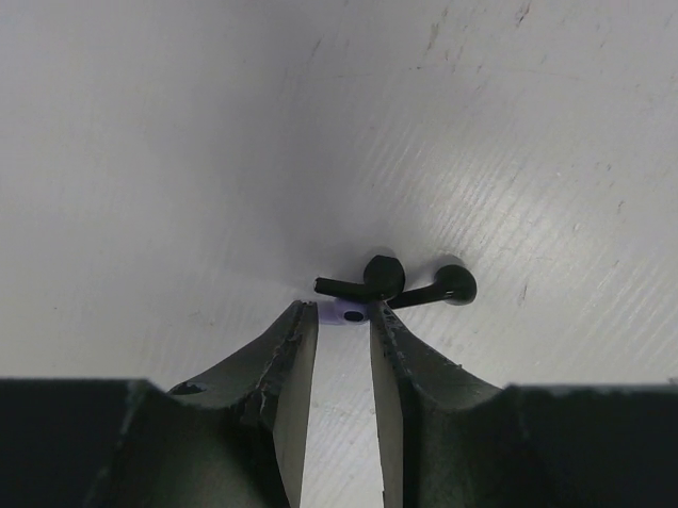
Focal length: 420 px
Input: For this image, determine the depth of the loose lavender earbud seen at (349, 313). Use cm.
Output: 14.9 cm
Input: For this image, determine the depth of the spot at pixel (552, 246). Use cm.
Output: 14.8 cm
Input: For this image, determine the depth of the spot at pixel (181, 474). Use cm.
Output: 4.0 cm
